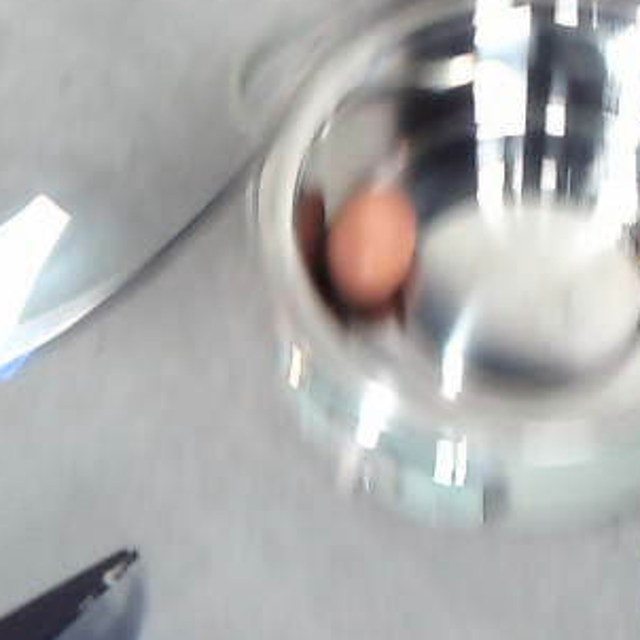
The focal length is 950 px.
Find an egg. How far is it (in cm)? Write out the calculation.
Position in the image: (371, 234)
Edge pixels: (371, 187), (371, 308)
Span in pixels = 308 - 187 = 121 px
True span ≈ 5.7 cm
Depth = focal length × true span / span in pixels = 950 × 5.7 / 121 = 44.8 cm
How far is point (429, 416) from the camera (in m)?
0.362
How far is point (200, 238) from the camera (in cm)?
54.6
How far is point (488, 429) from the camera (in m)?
0.358
